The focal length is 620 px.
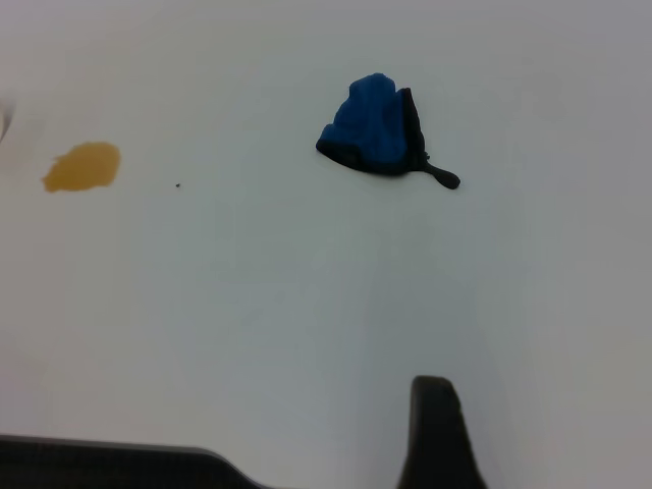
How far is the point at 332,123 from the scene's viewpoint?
619 millimetres

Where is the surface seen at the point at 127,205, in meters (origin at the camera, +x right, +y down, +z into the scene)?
(-0.181, -0.042, 0.585)

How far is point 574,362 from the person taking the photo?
1.592ft

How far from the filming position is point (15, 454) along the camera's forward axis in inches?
18.24

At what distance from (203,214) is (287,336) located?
15.0cm

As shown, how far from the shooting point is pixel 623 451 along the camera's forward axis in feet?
1.469

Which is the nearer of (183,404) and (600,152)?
(183,404)

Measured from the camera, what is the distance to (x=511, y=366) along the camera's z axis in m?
0.485

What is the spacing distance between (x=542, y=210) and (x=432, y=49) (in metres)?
0.237

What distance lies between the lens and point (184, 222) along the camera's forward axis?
1.879 feet

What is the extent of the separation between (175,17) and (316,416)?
50.4cm

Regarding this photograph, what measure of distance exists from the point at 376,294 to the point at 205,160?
223 millimetres

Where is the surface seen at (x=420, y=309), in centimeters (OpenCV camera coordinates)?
(8.3, 4.9, 51.5)

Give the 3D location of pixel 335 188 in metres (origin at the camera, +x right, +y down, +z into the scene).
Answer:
(0.014, -0.058, 0.588)

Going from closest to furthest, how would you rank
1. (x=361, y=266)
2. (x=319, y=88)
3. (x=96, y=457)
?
(x=96, y=457) → (x=361, y=266) → (x=319, y=88)

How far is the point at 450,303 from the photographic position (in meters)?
0.516

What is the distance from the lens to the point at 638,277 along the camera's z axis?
52.4 centimetres

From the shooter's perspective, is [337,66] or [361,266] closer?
[361,266]

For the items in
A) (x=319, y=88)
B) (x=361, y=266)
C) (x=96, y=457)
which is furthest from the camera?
(x=319, y=88)

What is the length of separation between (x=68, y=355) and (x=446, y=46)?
19.64 inches

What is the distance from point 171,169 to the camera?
60.7cm

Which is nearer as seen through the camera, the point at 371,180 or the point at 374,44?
the point at 371,180

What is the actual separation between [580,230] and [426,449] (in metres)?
0.506
